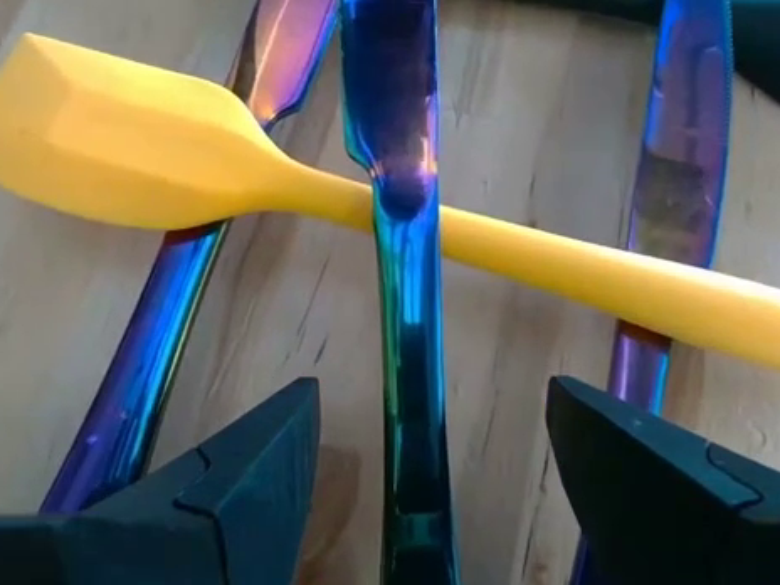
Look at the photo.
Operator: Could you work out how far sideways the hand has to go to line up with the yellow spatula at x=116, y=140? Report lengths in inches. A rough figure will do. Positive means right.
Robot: -3
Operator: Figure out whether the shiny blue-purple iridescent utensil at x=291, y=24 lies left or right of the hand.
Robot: left
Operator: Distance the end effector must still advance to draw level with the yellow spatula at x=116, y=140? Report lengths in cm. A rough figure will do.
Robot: 2
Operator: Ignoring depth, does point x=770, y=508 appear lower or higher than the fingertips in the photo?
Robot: lower
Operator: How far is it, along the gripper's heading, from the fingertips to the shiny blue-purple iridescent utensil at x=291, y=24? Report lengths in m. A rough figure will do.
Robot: 0.05
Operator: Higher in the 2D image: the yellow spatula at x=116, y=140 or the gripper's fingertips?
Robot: the yellow spatula at x=116, y=140
